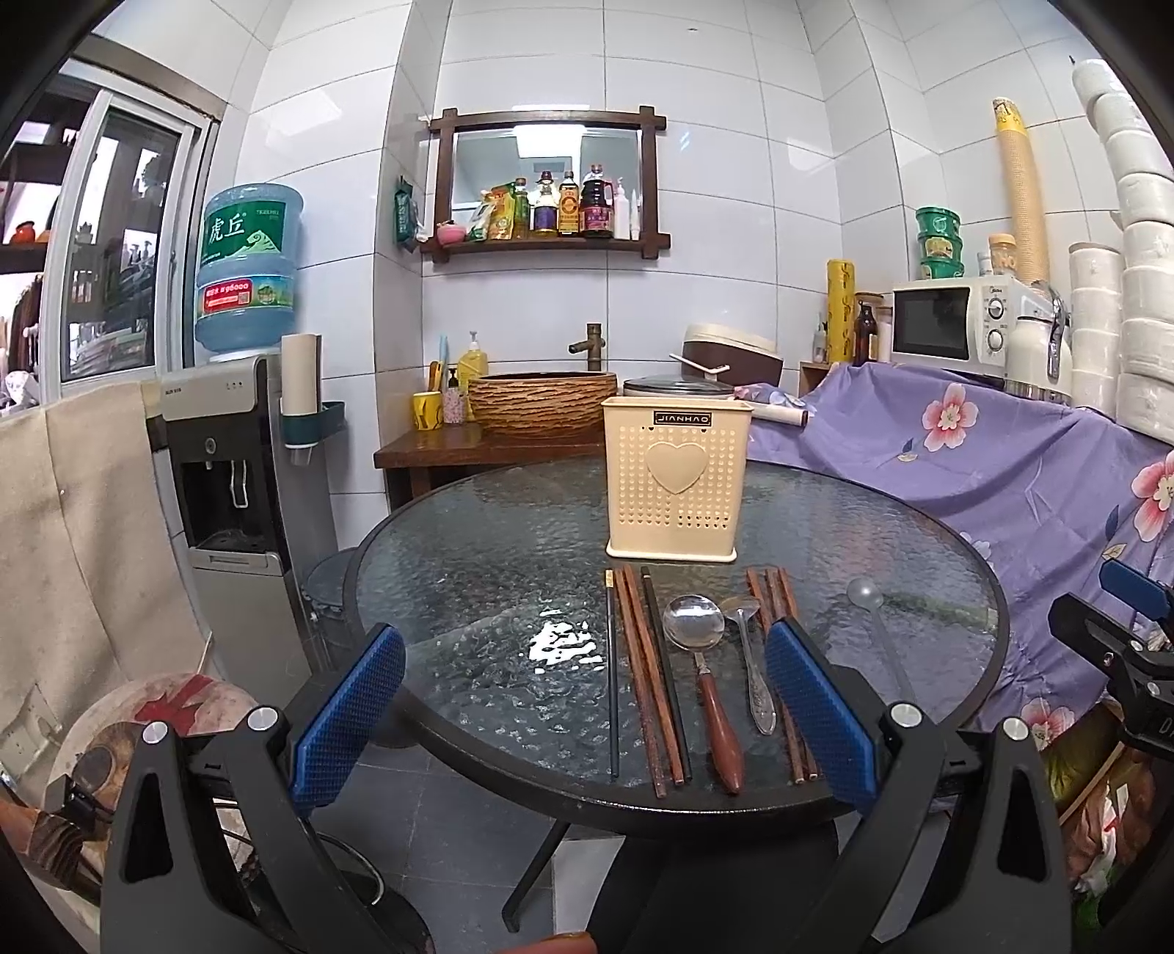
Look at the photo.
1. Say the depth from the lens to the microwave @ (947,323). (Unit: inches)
That's 31.6in.
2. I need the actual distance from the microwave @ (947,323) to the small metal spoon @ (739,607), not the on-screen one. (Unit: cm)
Around 106.2cm.
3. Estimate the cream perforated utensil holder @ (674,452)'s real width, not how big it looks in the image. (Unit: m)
About 0.131m.
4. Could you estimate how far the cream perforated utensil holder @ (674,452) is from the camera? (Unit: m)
I'd estimate 0.414m.
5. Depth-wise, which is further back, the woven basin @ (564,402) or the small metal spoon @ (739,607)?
The woven basin lies farther out.
